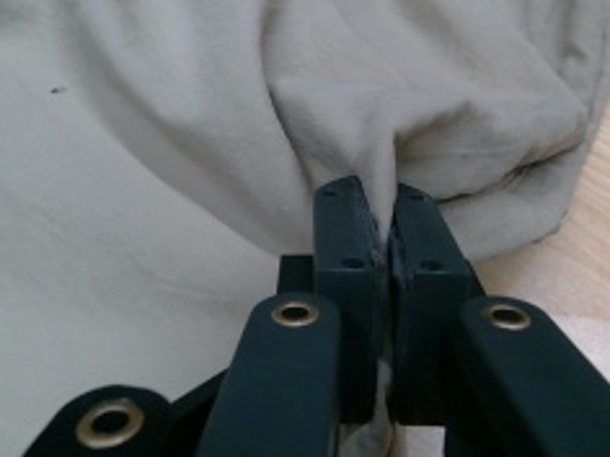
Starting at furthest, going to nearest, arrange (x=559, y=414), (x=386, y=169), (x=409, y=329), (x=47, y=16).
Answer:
(x=47, y=16) > (x=386, y=169) > (x=409, y=329) > (x=559, y=414)

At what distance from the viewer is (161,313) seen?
11.1 centimetres

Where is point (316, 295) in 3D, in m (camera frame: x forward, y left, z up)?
(0.075, -0.002, -0.009)

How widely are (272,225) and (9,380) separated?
60 millimetres

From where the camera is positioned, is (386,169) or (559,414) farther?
(386,169)

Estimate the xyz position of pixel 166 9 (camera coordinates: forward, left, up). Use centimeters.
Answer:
(14.8, 3.6, 5.8)

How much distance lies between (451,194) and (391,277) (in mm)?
76

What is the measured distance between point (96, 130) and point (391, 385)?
98mm

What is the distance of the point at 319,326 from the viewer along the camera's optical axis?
0.069m

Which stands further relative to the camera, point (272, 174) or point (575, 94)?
point (575, 94)

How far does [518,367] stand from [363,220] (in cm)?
3.4

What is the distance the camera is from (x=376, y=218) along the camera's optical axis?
9.2 cm

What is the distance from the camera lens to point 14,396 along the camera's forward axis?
0.362 ft

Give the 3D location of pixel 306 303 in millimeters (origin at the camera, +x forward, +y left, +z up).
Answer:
(74, 0, -10)

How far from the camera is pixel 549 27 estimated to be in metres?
0.205

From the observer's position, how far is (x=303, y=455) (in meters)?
0.051

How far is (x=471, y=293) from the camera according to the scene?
0.261ft

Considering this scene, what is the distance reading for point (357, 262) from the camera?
0.078m

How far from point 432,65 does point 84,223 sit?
119 millimetres

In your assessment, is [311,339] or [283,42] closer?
[311,339]

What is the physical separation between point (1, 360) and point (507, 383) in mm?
100

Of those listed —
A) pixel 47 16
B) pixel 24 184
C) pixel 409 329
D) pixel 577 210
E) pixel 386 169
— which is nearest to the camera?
pixel 409 329

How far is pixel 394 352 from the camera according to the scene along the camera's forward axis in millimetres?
81
